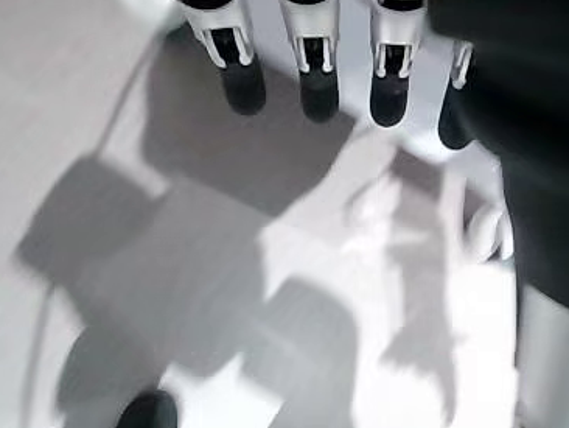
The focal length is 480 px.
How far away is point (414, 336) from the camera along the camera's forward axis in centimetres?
70.0

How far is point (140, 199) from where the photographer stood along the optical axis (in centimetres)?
64.8

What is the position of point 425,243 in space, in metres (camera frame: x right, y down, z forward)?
(0.221, 0.045, 0.722)

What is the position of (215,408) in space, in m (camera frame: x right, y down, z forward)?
(-0.089, 0.254, 0.630)

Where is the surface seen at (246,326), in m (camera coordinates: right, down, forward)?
(-0.050, 0.152, 0.653)

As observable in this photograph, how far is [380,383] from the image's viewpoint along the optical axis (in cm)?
67.9

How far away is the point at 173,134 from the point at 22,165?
17.6 centimetres

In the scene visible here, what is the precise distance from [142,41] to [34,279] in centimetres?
32.9

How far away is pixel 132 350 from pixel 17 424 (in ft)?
0.456

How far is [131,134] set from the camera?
0.655m

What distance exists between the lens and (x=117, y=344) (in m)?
0.619

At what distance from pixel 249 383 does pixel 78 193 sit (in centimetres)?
32.5

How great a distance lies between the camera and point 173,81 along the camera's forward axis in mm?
675

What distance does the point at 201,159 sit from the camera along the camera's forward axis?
26.35 inches

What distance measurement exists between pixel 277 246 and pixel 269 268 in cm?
3.3

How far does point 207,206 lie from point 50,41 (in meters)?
0.271

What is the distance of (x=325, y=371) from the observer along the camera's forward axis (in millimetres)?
665

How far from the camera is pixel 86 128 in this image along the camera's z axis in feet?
2.122
